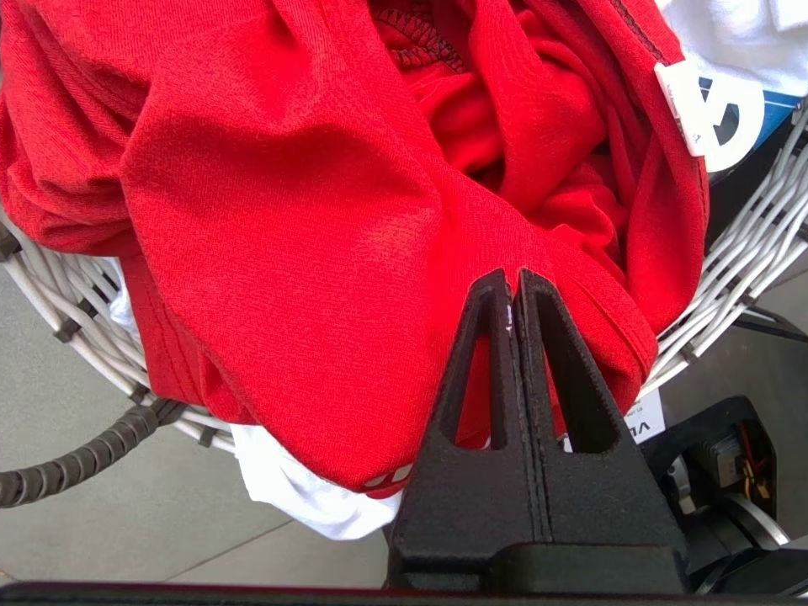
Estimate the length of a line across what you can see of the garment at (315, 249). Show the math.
Actual size ≈ 20.4 cm
Edges: (51, 249), (704, 249)
Size in pixels = 704 − 51 = 653 px
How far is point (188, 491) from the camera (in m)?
0.68
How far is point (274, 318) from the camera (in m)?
0.12
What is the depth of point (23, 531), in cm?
63.3
